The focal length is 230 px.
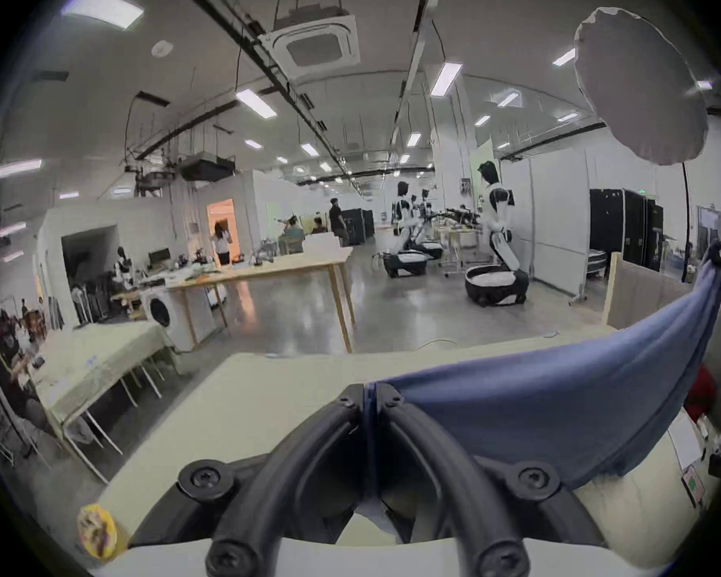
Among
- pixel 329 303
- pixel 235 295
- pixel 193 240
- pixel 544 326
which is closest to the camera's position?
pixel 544 326

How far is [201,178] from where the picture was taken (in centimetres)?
525.7

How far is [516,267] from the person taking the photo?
84.57 inches

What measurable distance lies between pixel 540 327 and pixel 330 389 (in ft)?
6.507

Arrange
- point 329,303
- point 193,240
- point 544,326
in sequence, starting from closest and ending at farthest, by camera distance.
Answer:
point 544,326
point 329,303
point 193,240

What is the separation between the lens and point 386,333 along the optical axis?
210.6cm

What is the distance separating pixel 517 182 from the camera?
8.995 ft

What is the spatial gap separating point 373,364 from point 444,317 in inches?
61.66

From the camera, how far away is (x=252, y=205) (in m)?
6.054

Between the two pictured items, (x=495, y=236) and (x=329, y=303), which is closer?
(x=495, y=236)

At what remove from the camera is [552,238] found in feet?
7.264

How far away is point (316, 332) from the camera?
2.316 meters

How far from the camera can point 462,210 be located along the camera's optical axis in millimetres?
1973

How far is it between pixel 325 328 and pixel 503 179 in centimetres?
374.1

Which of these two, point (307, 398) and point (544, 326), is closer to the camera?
point (307, 398)

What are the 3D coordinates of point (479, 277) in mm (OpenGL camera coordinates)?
(1302, 122, -2263)

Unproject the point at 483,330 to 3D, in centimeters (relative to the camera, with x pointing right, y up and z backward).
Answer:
(111.2, -38.6, -183.7)

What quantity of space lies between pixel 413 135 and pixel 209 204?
688.6 centimetres

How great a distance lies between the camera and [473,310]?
2.253m

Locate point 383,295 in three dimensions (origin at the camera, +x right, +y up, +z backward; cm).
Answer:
(31.6, -9.4, -312.0)

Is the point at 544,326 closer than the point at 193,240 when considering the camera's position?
Yes

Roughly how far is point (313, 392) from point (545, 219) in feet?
10.936

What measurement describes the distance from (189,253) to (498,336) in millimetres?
8112
